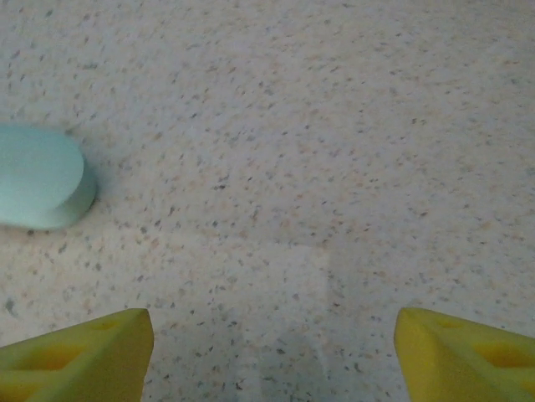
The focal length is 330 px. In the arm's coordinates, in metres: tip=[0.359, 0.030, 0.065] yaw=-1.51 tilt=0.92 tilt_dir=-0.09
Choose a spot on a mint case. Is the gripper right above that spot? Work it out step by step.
Mint case: at (38, 176)
Spot straight below the gripper: (250, 337)
Error right in the picture ≈ -0.089 m
Error up in the picture ≈ 0.056 m
Picture right, in the arm's axes = (cos(yaw), sin(yaw)) = (cos(-1.51), sin(-1.51)) = (0.061, -0.998)
Picture up, in the arm's axes = (-sin(yaw), cos(yaw)) = (0.998, 0.061)
Move = error right × picture right + error up × picture up = -0.089 × (0.061, -0.998) + 0.056 × (0.998, 0.061) = (0.050, 0.092) m
Target = tip + move = (0.359, 0.030) + (0.050, 0.092) = (0.409, 0.122) m
Length of the move = √(0.050² + 0.092²) = 0.105 m
Lined up (within 0.02 m)? 0.105 ≥ 0.02, so no
